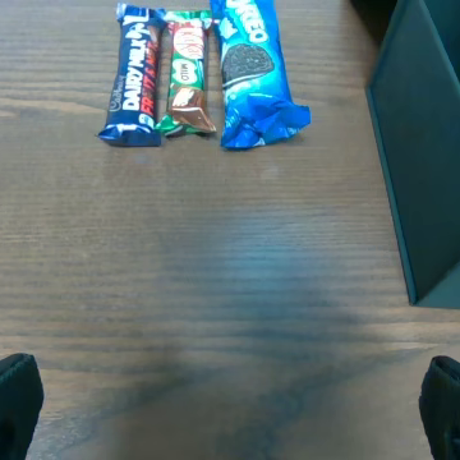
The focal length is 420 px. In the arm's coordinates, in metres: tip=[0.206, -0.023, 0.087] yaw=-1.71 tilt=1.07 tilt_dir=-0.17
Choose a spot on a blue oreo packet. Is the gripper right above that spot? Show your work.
Blue oreo packet: pixel (266, 119)
Where the gripper would land: (213, 443)
Offset right in the image ≈ 0.028 m
Offset up in the image ≈ 0.177 m
Image right, in the arm's axes = (cos(yaw), sin(yaw)) = (cos(-1.71), sin(-1.71)) = (-0.139, -0.990)
Image up, in the arm's axes = (-sin(yaw), cos(yaw)) = (0.990, -0.139)
Move = offset right × image right + offset up × image up = 0.028 × (-0.139, -0.990) + 0.177 × (0.990, -0.139) = (0.171, -0.052) m
Target = tip + move = (0.206, -0.023) + (0.171, -0.052) = (0.377, -0.075) m
Distance to move = √(0.171² + (-0.052)²) = 0.179 m
Lined up (within 0.02 m)? 0.179 ≥ 0.02, so no
